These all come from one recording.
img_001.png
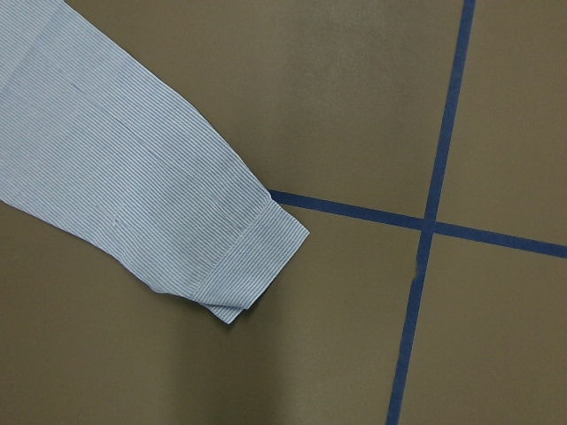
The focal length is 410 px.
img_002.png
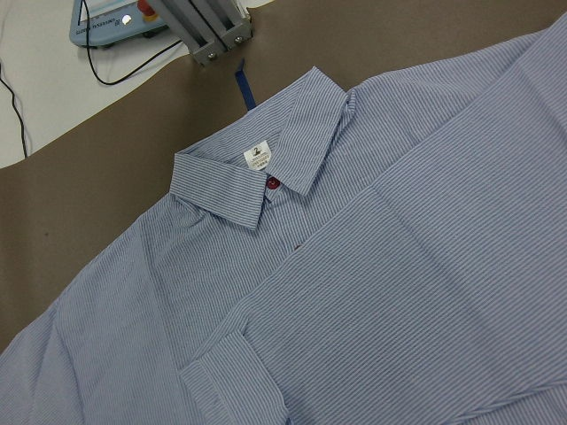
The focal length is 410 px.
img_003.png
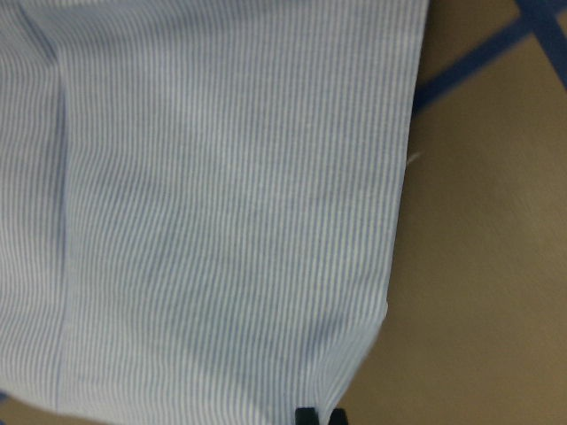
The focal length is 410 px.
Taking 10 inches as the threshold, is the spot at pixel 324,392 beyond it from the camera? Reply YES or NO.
NO

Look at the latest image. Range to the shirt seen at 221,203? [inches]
8.6

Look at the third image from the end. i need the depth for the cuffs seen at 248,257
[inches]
13.5

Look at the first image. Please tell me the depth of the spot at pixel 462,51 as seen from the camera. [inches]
13.8

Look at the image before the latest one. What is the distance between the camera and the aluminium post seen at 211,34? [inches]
16.1

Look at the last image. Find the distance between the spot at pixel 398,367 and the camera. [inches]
9.3

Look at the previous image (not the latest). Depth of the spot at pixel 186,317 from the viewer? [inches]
14.8

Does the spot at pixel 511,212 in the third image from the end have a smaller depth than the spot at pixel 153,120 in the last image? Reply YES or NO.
NO

